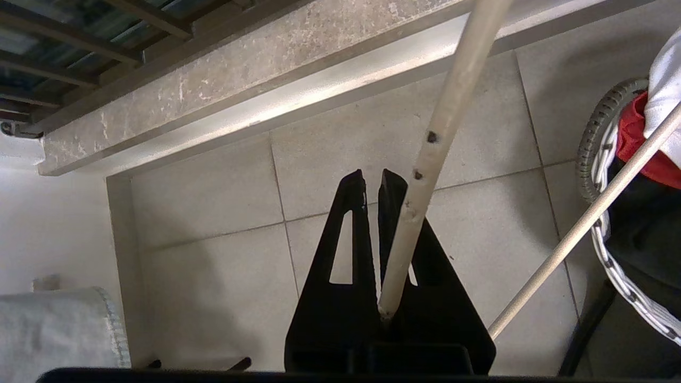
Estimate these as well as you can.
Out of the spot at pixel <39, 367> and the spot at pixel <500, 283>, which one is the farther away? It's the spot at pixel <500, 283>.
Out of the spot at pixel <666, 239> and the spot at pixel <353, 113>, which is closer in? The spot at pixel <666, 239>, it seems.
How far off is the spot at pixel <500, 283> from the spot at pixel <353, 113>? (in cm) I'd say 49.4cm.
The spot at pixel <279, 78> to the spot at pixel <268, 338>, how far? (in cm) My estimate is 70.3cm.
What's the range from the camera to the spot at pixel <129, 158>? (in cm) The depth is 96.9cm.
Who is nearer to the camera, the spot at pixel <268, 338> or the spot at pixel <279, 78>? The spot at pixel <279, 78> sits closer.
